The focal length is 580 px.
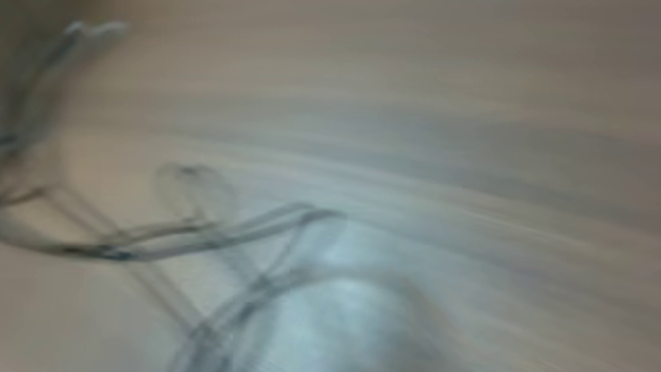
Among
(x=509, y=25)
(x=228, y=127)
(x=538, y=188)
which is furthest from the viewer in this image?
(x=228, y=127)

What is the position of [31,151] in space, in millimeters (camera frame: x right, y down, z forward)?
(-368, -43, 689)

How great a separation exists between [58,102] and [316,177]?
1.558ft

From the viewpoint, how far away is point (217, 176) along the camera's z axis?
0.473m

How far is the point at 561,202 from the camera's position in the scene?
12.31 inches

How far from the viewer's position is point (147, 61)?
25.96 inches

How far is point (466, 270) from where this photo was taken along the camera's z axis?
31.5 cm

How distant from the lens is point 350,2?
1.704ft

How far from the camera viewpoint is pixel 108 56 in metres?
0.728

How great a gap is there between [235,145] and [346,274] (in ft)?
0.594

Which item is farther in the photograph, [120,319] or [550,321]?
[120,319]

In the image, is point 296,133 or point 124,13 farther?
point 124,13

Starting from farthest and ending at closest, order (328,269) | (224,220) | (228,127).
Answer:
1. (228,127)
2. (224,220)
3. (328,269)

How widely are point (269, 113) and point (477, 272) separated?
24.1 cm

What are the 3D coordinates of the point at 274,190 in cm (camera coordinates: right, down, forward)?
(-4.2, 0.4, 42.8)

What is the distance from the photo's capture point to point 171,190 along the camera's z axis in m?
0.493

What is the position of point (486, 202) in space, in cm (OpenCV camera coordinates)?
(8.7, 1.0, 33.4)

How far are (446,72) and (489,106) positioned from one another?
5.1 centimetres

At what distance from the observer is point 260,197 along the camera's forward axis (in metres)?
0.430

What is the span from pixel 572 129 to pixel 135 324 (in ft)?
1.050

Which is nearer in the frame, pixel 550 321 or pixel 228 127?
pixel 550 321

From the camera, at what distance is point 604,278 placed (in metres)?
0.279

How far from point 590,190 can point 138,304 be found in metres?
0.317
